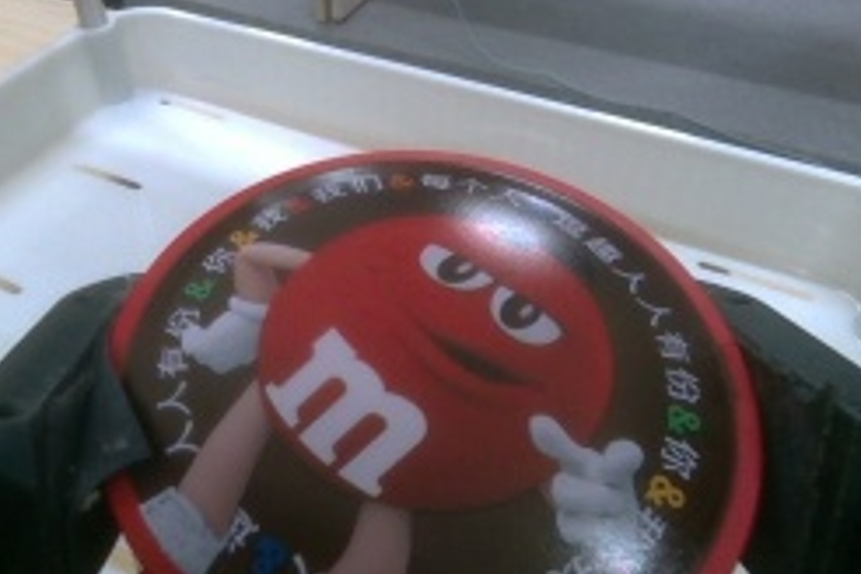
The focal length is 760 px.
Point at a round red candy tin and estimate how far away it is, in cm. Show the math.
Pixel: (432, 411)
Edge pixels: (141, 419), (754, 419)
Size in the image = 754 - 141 = 613 px
True size ≈ 6.1 cm
Depth = focal length * true size / size in the image = 760 * 6.1 / 613 = 7.6 cm
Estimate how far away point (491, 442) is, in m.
0.07
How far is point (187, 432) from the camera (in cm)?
7.5
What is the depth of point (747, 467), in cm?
7.3
